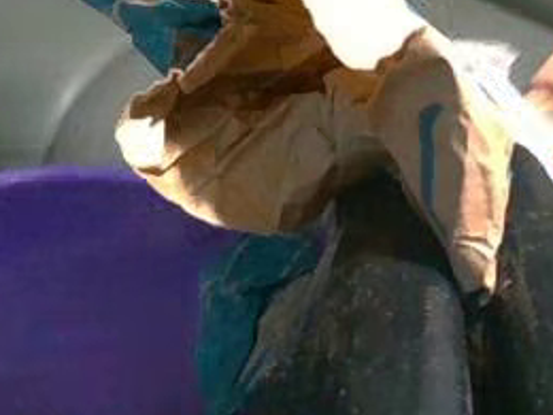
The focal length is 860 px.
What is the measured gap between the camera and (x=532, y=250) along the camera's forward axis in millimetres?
67

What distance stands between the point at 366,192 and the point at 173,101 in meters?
0.027

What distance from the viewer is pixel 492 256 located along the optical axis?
0.067 m

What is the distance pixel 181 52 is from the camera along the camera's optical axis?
4.03 inches

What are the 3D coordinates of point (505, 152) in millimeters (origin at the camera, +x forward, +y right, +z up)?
(69, 19, 5)

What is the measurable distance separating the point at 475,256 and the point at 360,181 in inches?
0.79

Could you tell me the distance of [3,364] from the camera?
481mm

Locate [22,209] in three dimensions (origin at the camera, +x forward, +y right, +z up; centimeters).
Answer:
(41.7, -11.6, 0.0)

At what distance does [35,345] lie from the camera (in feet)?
1.575

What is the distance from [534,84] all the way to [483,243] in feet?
2.592

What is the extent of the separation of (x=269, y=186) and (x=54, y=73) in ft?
2.190

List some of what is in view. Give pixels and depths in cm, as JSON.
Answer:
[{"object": "crumpled brown paper", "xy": [262, 52], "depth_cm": 9.3}]

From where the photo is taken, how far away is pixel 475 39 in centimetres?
87.4

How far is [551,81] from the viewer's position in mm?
805

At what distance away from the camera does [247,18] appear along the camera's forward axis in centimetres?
9.3
